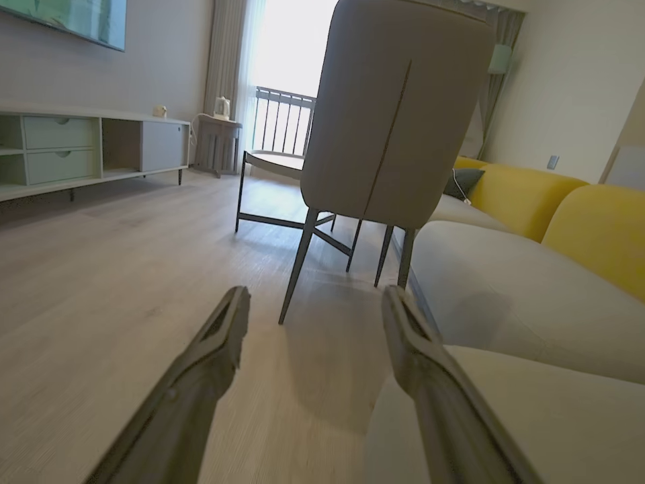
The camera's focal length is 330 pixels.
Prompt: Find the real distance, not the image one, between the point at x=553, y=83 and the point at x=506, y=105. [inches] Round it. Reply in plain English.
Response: Going straight from the point at x=553, y=83 to the point at x=506, y=105 covers 28 inches.

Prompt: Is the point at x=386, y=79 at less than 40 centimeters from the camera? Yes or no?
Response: no

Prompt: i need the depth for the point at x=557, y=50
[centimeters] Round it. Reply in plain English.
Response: The z-distance from the camera to the point at x=557, y=50 is 252 centimeters.

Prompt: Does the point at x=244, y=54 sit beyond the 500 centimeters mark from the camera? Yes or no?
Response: no

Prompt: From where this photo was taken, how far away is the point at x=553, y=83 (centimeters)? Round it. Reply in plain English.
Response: The distance from the camera to the point at x=553, y=83 is 251 centimeters.

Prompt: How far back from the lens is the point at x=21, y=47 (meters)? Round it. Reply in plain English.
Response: Seen from the camera, the point at x=21, y=47 lies at a depth of 1.62 meters.

